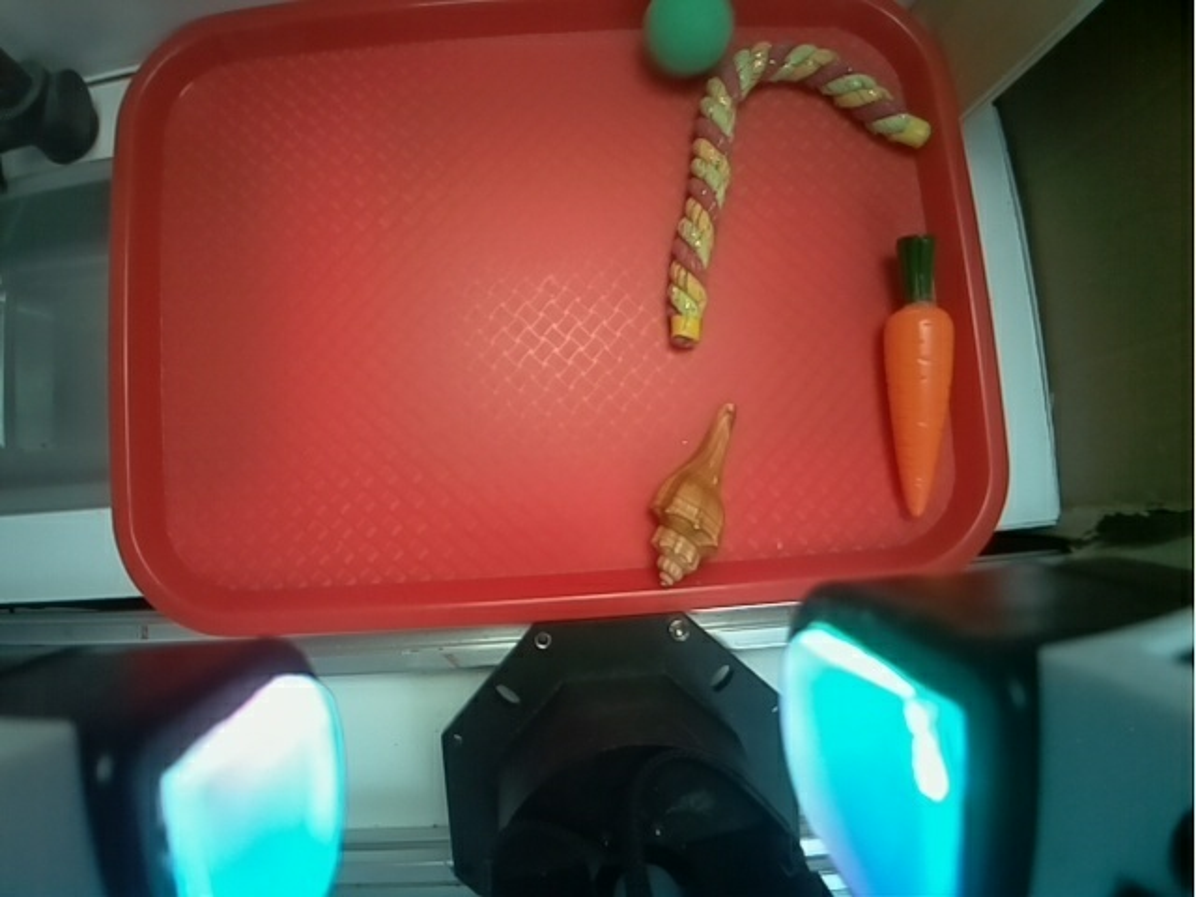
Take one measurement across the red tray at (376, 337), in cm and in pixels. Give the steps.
Physical size ≈ 42.0 cm
Opposite edges: (108, 328), (981, 279)
Size in pixels = √((981 − 108)² + (328 − 279)²) = 874 px
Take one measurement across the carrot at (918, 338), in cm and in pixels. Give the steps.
Physical size ≈ 13.3 cm
Opposite edges: (918, 236), (918, 516)
Size in pixels = 516 − 236 = 280 px
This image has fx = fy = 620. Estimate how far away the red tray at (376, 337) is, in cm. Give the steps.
Depth = focal length × physical size ÷ size in pixels = 620 × 42.0 ÷ 874 = 29.8 cm
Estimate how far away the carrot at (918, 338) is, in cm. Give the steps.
Depth = focal length × physical size ÷ size in pixels = 620 × 13.3 ÷ 280 = 29.4 cm
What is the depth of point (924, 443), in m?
0.276
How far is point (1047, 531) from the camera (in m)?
0.300
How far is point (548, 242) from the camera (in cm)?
30.0
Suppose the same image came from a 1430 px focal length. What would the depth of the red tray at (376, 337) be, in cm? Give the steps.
Depth = focal length × physical size ÷ size in pixels = 1430 × 42.0 ÷ 874 = 68.7 cm
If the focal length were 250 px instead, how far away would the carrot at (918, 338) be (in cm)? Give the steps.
Depth = focal length × physical size ÷ size in pixels = 250 × 13.3 ÷ 280 = 11.9 cm
